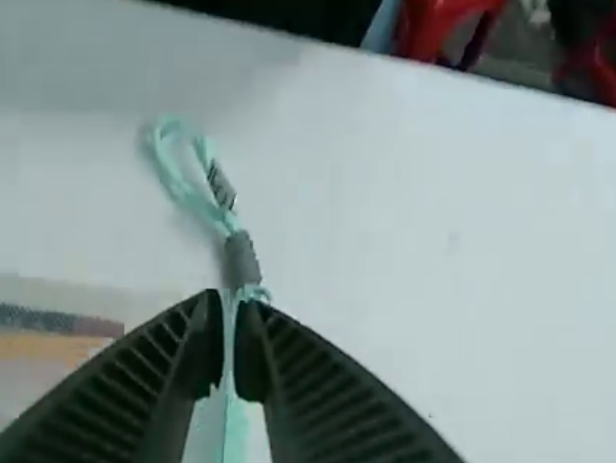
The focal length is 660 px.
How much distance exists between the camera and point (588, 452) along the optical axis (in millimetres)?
352

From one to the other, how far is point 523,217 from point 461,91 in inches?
4.10

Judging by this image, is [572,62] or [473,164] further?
[572,62]

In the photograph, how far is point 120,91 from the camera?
1.296 feet

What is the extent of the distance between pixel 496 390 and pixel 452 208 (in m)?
0.11

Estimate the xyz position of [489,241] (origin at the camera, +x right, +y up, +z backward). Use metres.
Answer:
(0.110, -0.006, -0.408)

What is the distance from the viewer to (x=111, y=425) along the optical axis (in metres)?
0.09

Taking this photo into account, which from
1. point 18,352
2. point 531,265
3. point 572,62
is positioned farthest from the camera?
point 572,62

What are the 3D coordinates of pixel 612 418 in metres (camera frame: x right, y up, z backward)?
(0.161, -0.099, -0.367)

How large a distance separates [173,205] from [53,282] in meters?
0.08

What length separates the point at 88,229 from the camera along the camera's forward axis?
1.133 ft

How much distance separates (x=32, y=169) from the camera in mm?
354

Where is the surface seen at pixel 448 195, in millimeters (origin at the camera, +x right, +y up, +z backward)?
(88, 23, -419)

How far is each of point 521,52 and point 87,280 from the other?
4.529 feet

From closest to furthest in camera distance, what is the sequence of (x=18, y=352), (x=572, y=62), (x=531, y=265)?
(x=18, y=352) → (x=531, y=265) → (x=572, y=62)

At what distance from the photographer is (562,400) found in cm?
36.5

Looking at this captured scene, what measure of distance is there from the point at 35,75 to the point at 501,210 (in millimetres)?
298

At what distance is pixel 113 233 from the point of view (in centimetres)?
34.8

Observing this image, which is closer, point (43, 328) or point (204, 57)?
point (43, 328)

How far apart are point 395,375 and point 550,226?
0.15 m

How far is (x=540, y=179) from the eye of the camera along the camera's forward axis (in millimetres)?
445

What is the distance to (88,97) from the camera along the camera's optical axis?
15.23 inches

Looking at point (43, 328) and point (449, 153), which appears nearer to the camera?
point (43, 328)
